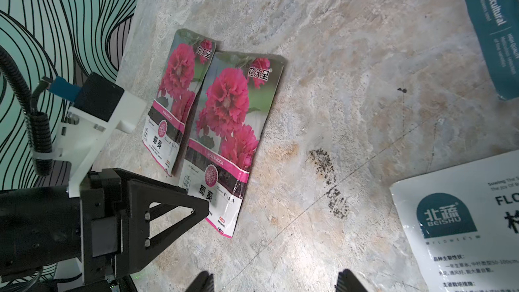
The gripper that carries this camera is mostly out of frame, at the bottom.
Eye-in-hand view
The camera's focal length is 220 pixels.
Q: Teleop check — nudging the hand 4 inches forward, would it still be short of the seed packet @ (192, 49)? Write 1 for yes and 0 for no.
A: 1
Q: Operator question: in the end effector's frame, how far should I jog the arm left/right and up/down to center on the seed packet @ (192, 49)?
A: 10.5 centimetres to the left, then 7.4 centimetres up.
